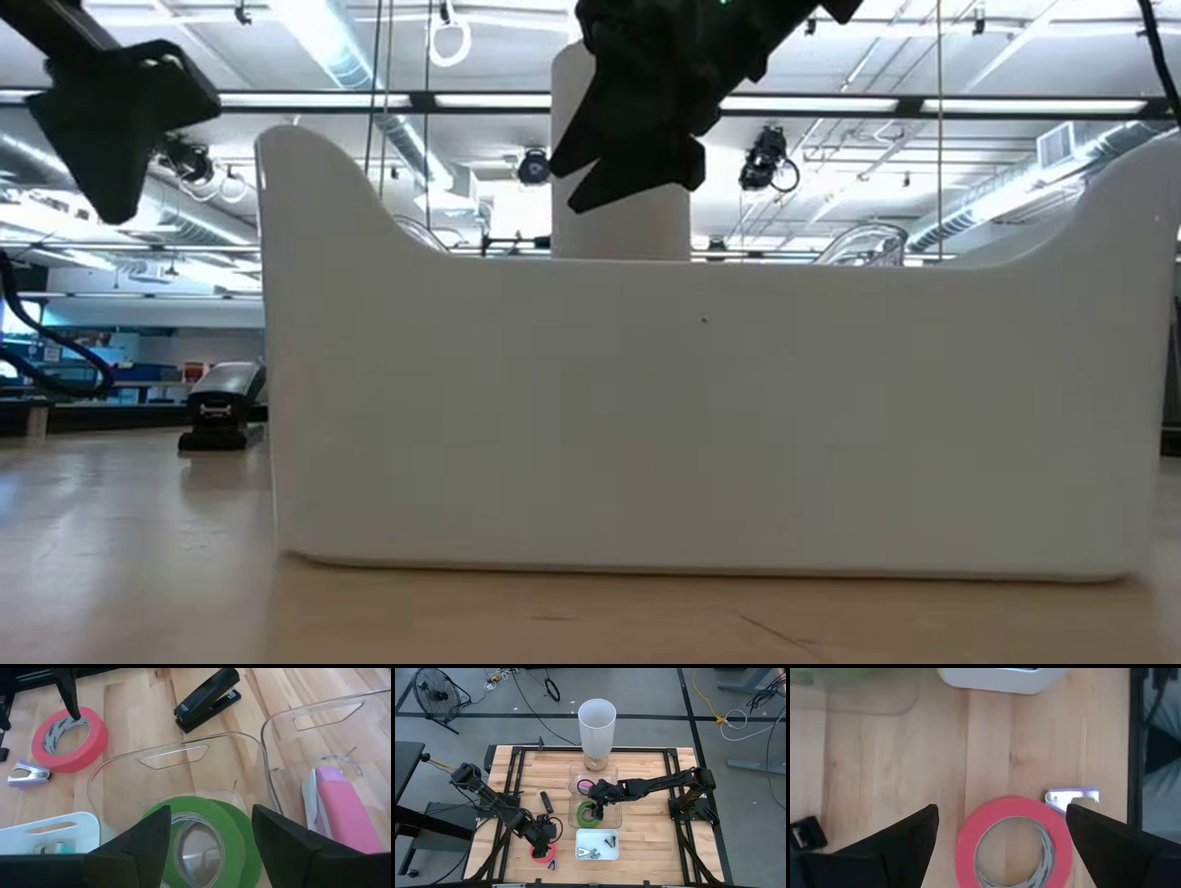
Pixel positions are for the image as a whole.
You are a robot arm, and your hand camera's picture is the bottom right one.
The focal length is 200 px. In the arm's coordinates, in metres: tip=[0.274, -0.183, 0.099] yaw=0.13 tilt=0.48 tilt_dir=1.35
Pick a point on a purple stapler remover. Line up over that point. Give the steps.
Purple stapler remover: at (1072, 797)
Where the gripper would land: (985, 808)
Offset right in the image ≈ 0.090 m
Offset up in the image ≈ 0.010 m
Image right, in the arm's axes = (cos(yaw), sin(yaw)) = (cos(0.13), sin(0.13)) = (0.992, 0.130)
Image up, in the arm's axes = (-sin(yaw), cos(yaw)) = (-0.130, 0.992)
Move = offset right × image right + offset up × image up = 0.090 × (0.992, 0.130) + 0.010 × (-0.130, 0.992) = (0.088, 0.022) m
New position = tip + move = (0.274, -0.183) + (0.088, 0.022) = (0.362, -0.161) m
Distance to move = √(0.088² + 0.022²) = 0.091 m
Lined up before moving (within 0.02 m)? 0.091 ≥ 0.02, so no
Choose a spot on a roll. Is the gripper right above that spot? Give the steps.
Roll: at (1013, 844)
Where the gripper would land: (985, 808)
Offset right in the image ≈ 0.034 m
Offset up in the image ≈ -0.038 m
Image right, in the arm's axes = (cos(yaw), sin(yaw)) = (cos(0.13), sin(0.13)) = (0.992, 0.130)
Image up, in the arm's axes = (-sin(yaw), cos(yaw)) = (-0.130, 0.992)
Move = offset right × image right + offset up × image up = 0.034 × (0.992, 0.130) + (-0.038) × (-0.130, 0.992) = (0.039, -0.033) m
New position = tip + move = (0.274, -0.183) + (0.039, -0.033) = (0.313, -0.216) m
Distance to move = √(0.039² + (-0.033)²) = 0.051 m
Lined up (within 0.02 m)? 0.051 ≥ 0.02, so no
